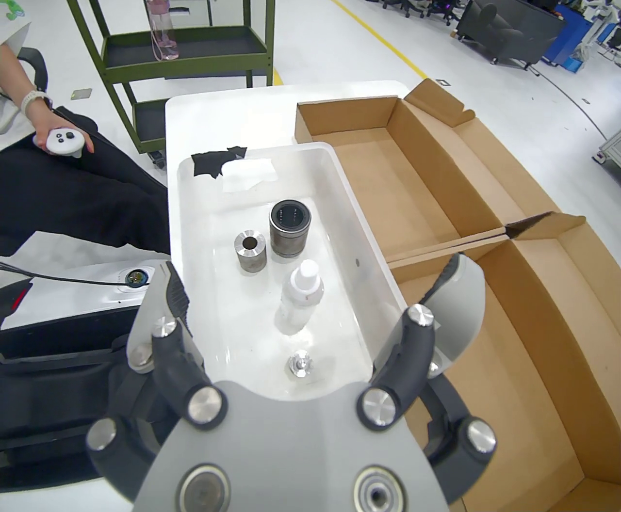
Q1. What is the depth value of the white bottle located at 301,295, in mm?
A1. About 195mm.

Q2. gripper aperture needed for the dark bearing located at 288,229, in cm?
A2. About 5cm, judging by the image.

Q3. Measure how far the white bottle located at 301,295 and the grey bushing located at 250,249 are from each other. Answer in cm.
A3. Around 12cm.

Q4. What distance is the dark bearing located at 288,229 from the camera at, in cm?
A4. Roughly 27cm.

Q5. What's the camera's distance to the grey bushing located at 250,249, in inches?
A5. 12in or so.

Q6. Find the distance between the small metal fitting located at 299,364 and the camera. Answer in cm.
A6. The small metal fitting located at 299,364 sits about 27cm away.

